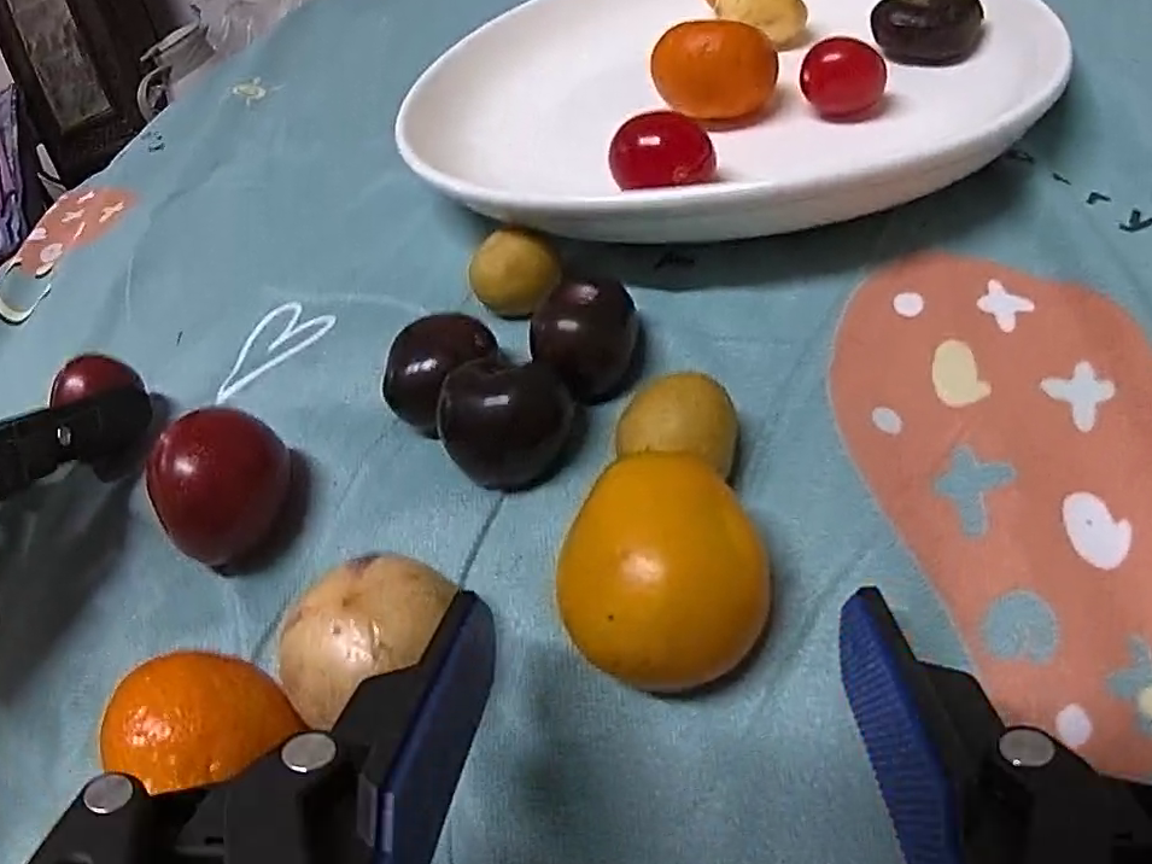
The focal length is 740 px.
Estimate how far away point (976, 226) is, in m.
0.198
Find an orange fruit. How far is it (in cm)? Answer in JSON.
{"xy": [665, 564], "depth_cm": 11.8}
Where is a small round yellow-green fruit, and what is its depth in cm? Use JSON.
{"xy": [684, 410], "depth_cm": 15.0}
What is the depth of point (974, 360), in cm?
16.6
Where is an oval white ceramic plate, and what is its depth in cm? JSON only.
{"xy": [510, 122], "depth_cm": 28.9}
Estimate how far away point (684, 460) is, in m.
0.132
